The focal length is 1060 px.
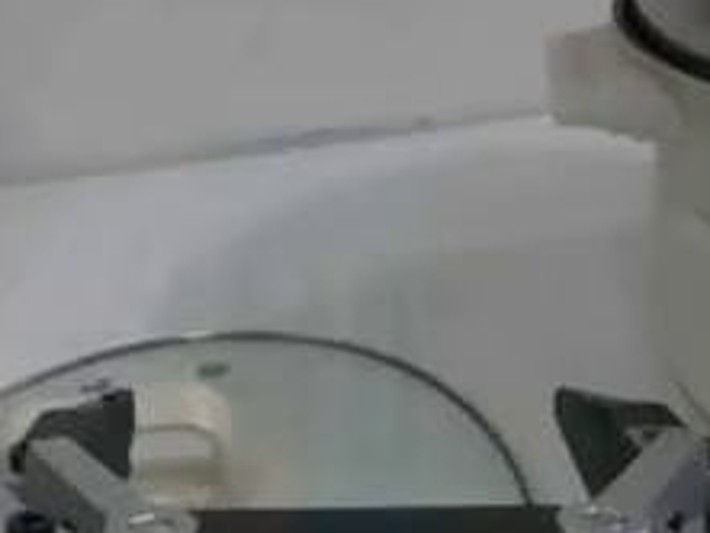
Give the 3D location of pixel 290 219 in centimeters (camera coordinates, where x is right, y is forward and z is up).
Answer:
(-3.9, 62.1, 2.8)

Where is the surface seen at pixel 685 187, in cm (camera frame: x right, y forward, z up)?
(11.3, 36.9, 2.8)

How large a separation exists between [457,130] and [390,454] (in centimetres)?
33.4

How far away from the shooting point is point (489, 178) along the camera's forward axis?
63.5cm

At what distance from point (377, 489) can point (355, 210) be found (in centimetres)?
24.4

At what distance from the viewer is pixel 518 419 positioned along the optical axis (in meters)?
0.435

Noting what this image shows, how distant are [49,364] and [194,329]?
7.2 centimetres

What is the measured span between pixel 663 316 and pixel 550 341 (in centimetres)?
6.8

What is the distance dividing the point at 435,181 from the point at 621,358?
21.1 centimetres

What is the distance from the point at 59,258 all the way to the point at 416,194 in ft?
0.700

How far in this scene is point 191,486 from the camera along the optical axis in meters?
0.360

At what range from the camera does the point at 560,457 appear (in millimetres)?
414

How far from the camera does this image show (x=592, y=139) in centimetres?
65.9

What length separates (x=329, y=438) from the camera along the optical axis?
0.432 metres

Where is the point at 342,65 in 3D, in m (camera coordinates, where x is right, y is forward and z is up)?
(-0.009, 0.695, 0.134)

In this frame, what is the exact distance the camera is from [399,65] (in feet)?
2.281

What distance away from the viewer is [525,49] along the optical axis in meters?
0.690

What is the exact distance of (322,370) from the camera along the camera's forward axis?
469 millimetres
